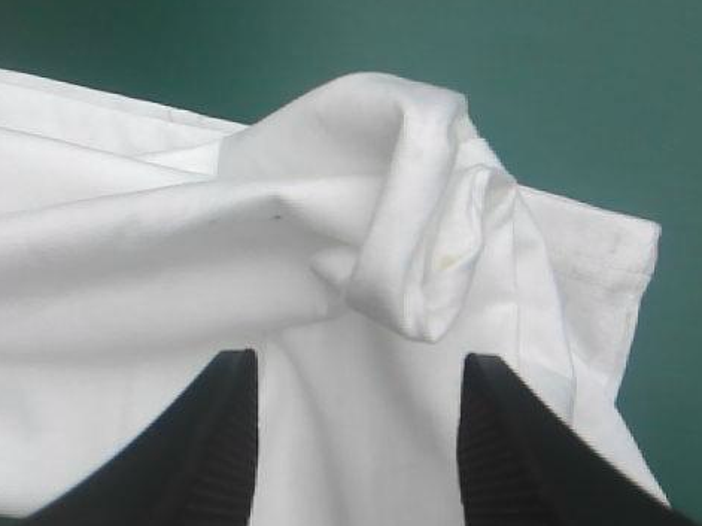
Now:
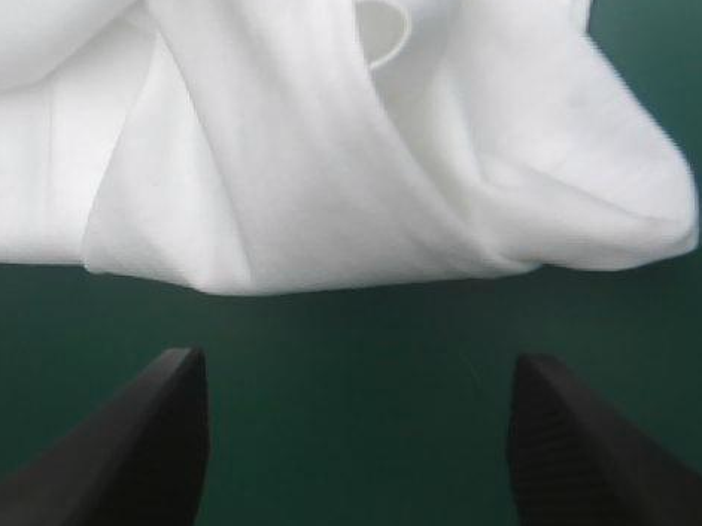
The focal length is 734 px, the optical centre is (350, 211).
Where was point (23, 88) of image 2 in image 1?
[106, 357]
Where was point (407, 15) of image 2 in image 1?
hidden
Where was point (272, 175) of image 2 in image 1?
[405, 516]
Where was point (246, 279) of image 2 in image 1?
out of view
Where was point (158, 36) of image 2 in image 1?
[281, 354]
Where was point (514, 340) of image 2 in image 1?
out of view
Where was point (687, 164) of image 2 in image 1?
hidden
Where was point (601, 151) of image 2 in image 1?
hidden
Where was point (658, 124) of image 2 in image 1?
[660, 483]
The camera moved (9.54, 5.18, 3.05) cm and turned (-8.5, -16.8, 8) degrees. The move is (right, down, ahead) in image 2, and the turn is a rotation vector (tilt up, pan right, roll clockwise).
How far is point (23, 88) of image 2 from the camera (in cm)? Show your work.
Same point in image 1: (106, 357)
Lens distortion: small
Corrected for the turn = (106, 357) rotated by (8.5, 16.8, -8) degrees = (345, 257)
Disparity in x = 345 - 23 = 322 px
Pixels from centre = 345 - 350 = -5 px
Depth = (focal length * move right - pixels from centre * move ahead) / disparity = (734 * 9.54 - (-5) * 3.05) / 322 = (7002.36 - (-15.25)) / 322 = 7017.61 / 322 = 21.8 cm
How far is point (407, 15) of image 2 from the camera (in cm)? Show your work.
Same point in image 1: hidden, so can't triangulate
Depth ~ 13.5 cm
